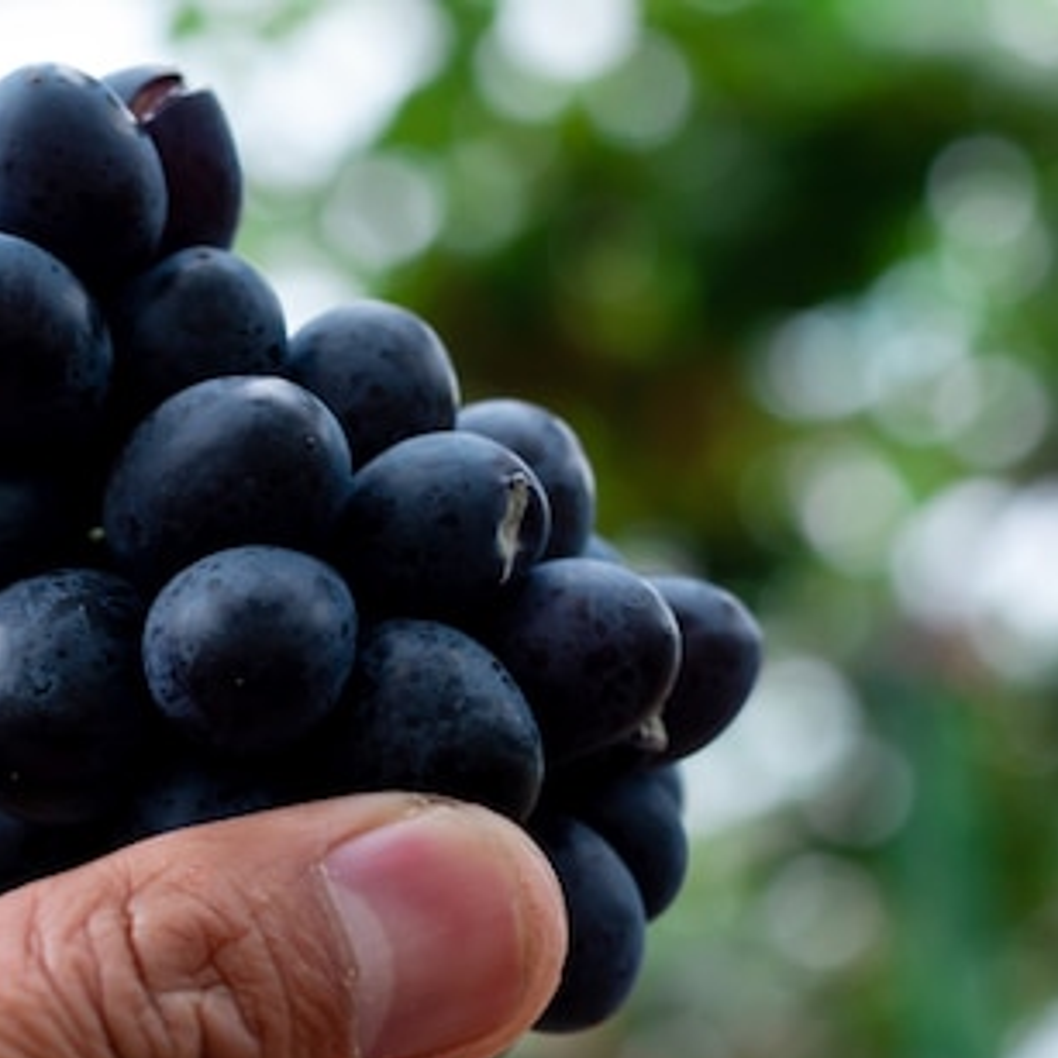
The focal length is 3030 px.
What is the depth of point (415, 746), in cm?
21.4
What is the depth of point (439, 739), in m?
0.214
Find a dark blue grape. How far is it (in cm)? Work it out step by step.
Position in the image: (49, 697)
Opposite edges: (32, 821), (70, 570)
Size in the image = √((70 − 32)² + (821 − 570)²) = 254 px
True size ≈ 1.8 cm
Distance = focal length × true size / size in the image = 3030 × 1.8 / 254 = 21.5 cm
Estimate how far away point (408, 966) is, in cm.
21.5
